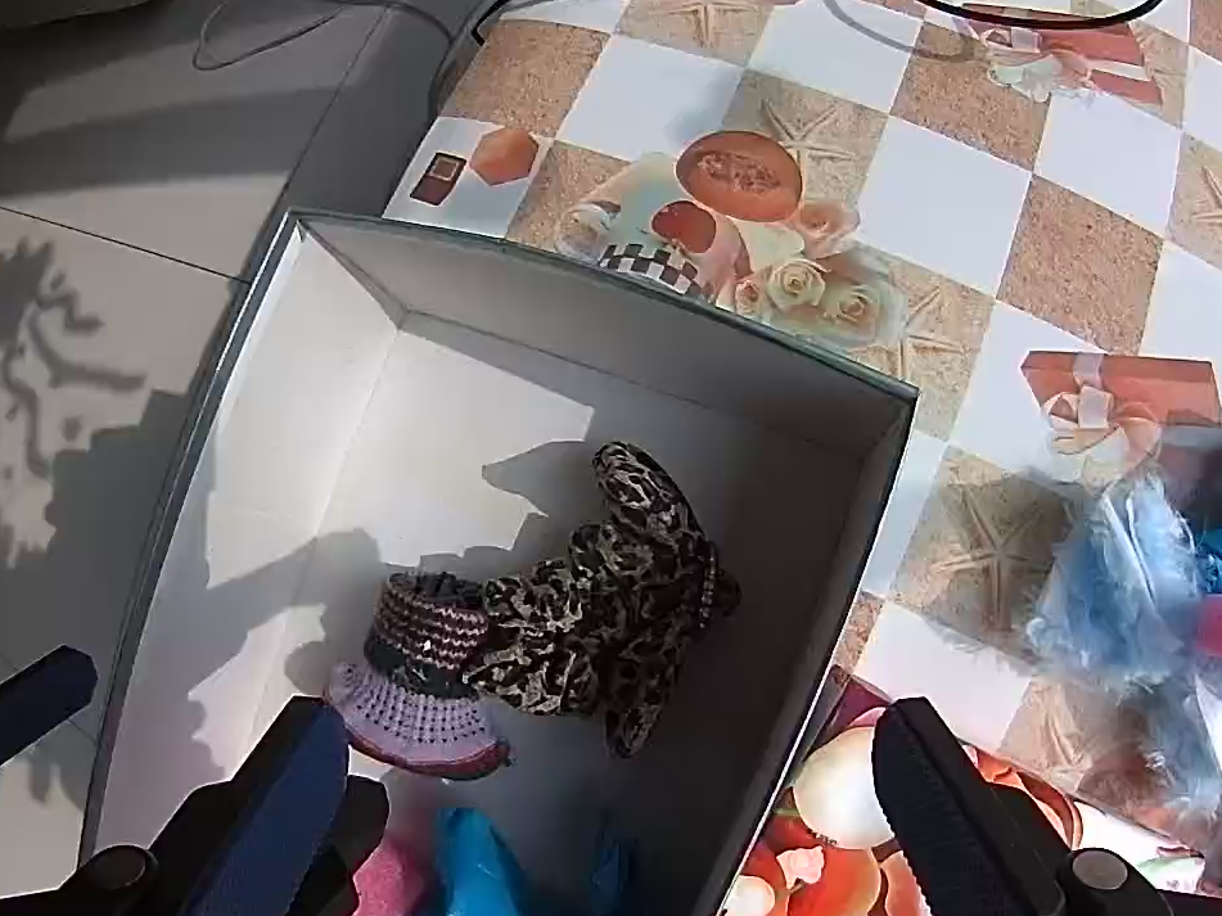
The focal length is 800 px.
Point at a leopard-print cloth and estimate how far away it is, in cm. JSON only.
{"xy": [596, 627], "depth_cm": 25.9}
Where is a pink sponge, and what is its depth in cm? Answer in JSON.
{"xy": [389, 883], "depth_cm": 27.9}
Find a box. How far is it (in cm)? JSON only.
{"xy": [418, 396], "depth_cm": 32.3}
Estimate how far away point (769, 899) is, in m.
0.21
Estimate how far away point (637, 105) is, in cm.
32.1
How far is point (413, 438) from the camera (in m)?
0.32
